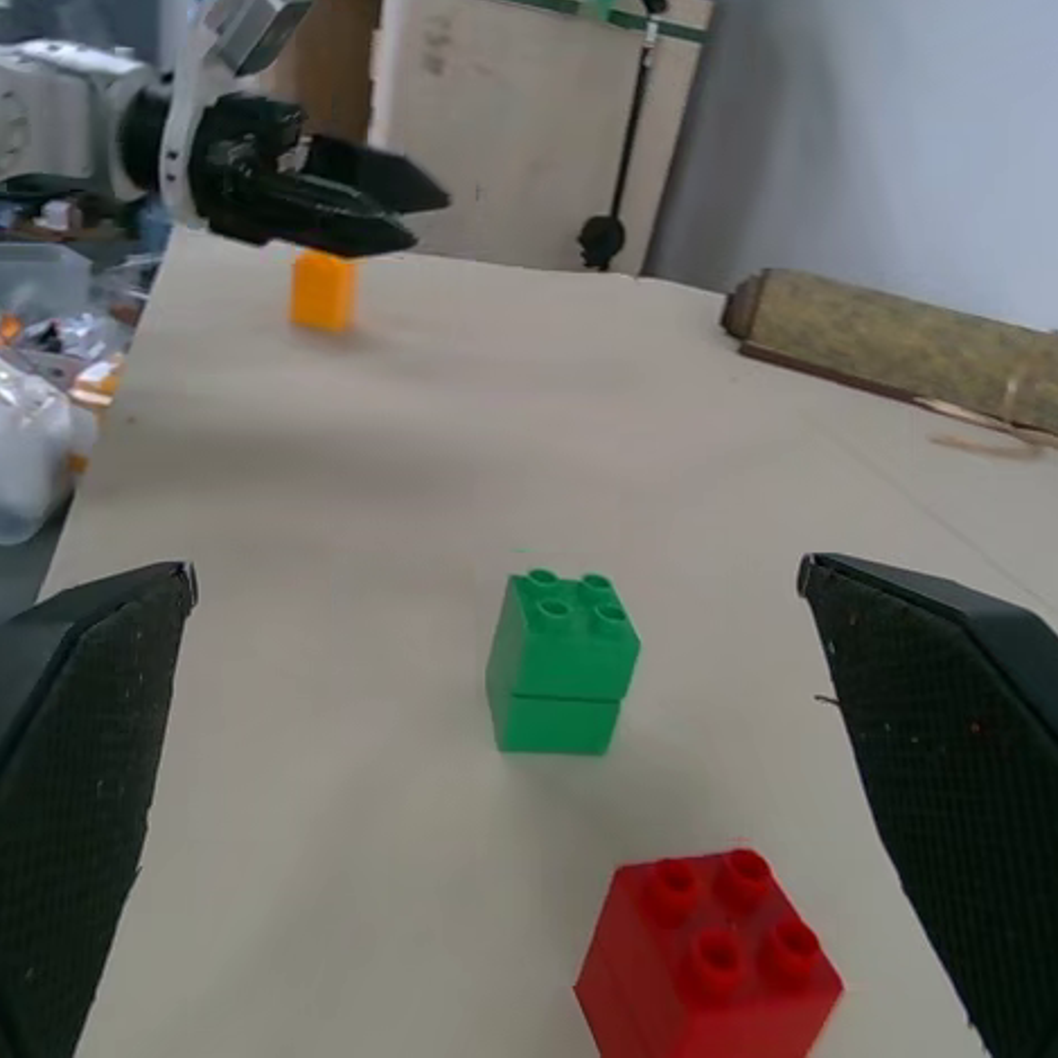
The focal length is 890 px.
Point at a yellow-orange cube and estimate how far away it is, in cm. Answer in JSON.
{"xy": [323, 289], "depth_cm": 52.7}
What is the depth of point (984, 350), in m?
0.612
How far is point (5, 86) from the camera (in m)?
0.339
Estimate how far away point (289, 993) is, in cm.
17.0
